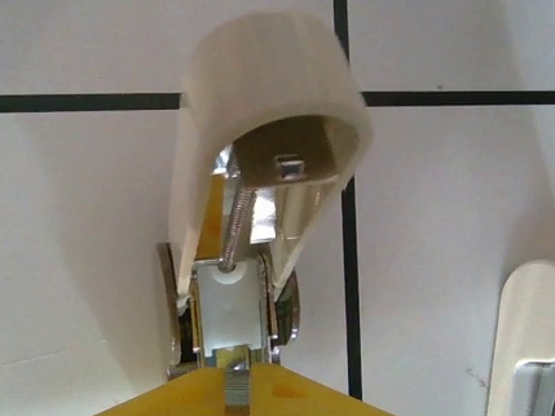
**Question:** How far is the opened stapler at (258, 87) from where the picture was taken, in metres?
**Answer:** 0.057m

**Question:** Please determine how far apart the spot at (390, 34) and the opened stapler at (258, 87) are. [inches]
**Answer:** 3.7in

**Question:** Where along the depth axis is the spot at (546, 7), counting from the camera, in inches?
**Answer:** 6.0in

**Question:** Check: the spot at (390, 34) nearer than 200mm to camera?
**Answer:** Yes

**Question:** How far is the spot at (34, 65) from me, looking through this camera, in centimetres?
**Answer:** 11.0cm

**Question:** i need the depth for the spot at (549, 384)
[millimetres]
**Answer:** 140mm

